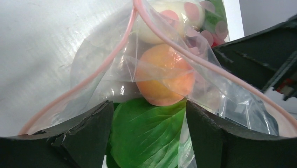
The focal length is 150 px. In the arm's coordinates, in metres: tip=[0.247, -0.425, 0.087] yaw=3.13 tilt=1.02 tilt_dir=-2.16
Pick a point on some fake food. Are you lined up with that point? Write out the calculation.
Fake food: at (164, 78)
Where the gripper would land if lowered straight down: (117, 98)
Gap right in the picture: about 0.027 m
Gap up in the picture: about 0.024 m
Picture right, in the arm's axes = (cos(yaw), sin(yaw)) = (cos(3.13), sin(3.13)) = (-1.000, 0.012)
Picture up, in the arm's axes = (-sin(yaw), cos(yaw)) = (-0.012, -1.000)
Move = gap right * picture right + gap up * picture up = 0.027 * (-1.000, 0.012) + 0.024 * (-0.012, -1.000) = (-0.027, -0.024) m
New position = tip + move = (0.247, -0.425) + (-0.027, -0.024) = (0.220, -0.449) m
Distance to move = sqrt((-0.027)^2 + (-0.024)^2) = 0.036 m
Lined up (within 0.02 m)? 0.036 >= 0.02, so no
